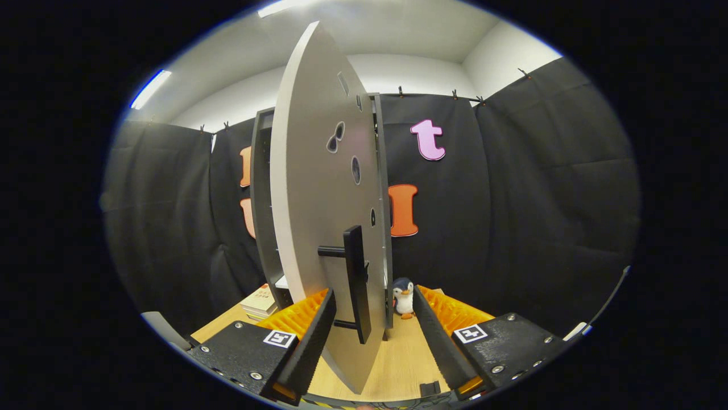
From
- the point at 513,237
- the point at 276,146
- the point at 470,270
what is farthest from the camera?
the point at 470,270

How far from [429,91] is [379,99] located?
757 millimetres

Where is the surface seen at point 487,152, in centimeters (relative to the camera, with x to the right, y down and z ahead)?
(63.6, -37.1, 80.8)

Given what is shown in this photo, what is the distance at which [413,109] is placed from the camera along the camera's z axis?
2.671 ft

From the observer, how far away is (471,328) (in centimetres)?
6.6

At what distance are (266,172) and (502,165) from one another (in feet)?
3.365

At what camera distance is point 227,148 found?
908mm

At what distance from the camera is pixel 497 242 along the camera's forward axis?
800mm

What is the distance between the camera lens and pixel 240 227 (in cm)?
92.9

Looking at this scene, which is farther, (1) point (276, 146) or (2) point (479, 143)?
(2) point (479, 143)

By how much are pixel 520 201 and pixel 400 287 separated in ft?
2.335

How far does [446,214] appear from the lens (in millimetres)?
832

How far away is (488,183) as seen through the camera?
2.634ft

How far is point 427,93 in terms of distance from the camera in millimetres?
844

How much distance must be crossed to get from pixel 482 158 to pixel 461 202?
0.298 meters

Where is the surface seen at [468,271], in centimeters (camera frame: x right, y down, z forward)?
(51.9, 35.3, 83.6)

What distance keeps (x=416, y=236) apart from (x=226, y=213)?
1.122 meters

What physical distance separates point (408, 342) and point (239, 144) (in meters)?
1.469

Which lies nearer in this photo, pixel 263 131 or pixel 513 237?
pixel 263 131

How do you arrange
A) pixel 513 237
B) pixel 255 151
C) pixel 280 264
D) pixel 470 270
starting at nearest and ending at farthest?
pixel 255 151
pixel 280 264
pixel 513 237
pixel 470 270

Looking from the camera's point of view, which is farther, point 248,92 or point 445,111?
point 248,92

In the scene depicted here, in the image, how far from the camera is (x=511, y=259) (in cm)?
71.6

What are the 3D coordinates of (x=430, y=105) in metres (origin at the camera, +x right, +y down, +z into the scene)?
(0.328, -0.655, 0.802)
